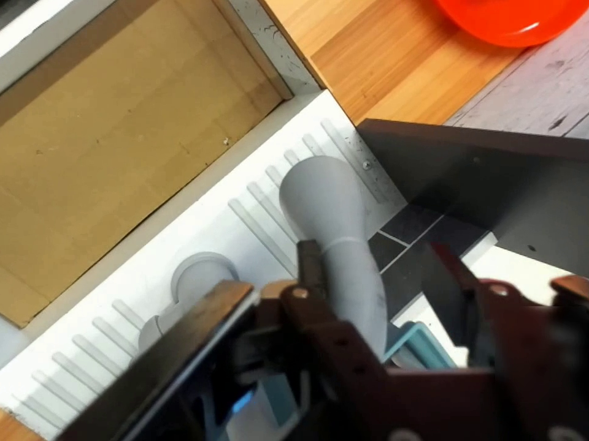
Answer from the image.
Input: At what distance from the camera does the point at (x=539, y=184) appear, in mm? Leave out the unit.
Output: 178
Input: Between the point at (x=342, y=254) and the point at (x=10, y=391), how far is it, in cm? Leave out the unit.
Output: 31.1
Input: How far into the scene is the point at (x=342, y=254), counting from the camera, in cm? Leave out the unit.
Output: 15.3
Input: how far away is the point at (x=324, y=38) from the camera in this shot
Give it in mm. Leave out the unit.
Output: 329
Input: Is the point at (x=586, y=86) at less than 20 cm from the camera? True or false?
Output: false
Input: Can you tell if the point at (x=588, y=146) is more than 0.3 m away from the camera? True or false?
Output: false
